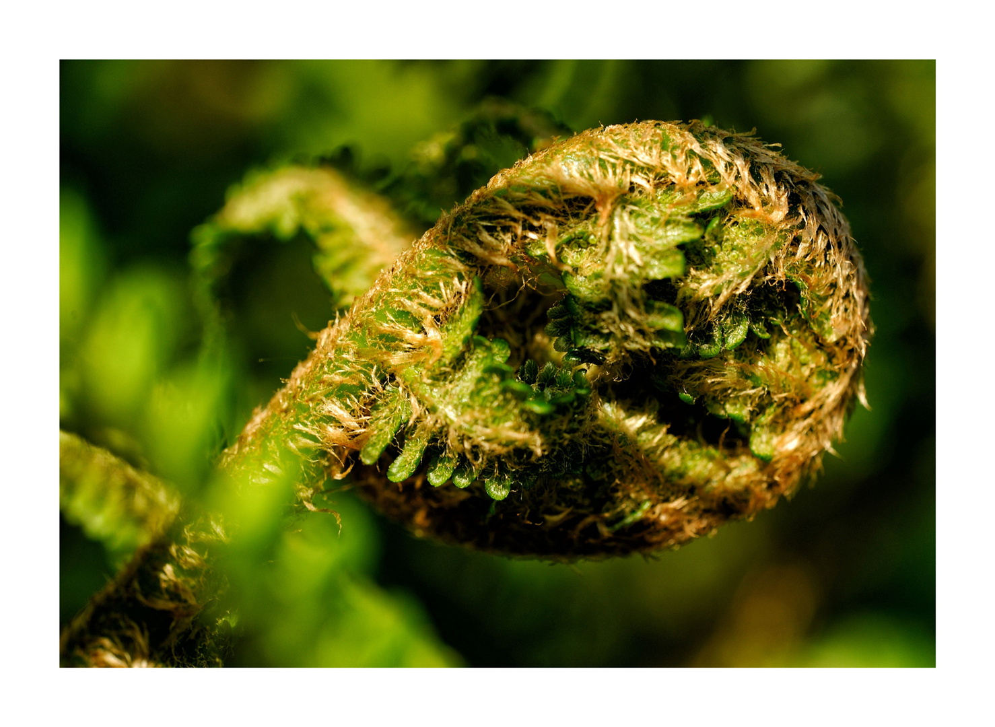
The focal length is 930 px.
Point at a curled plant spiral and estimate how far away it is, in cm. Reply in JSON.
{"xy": [591, 350], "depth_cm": 4.6}
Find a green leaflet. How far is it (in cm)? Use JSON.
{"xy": [384, 424], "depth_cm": 4.8}
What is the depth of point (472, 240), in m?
0.05
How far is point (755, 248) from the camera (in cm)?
4.7
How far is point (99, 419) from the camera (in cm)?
6.7
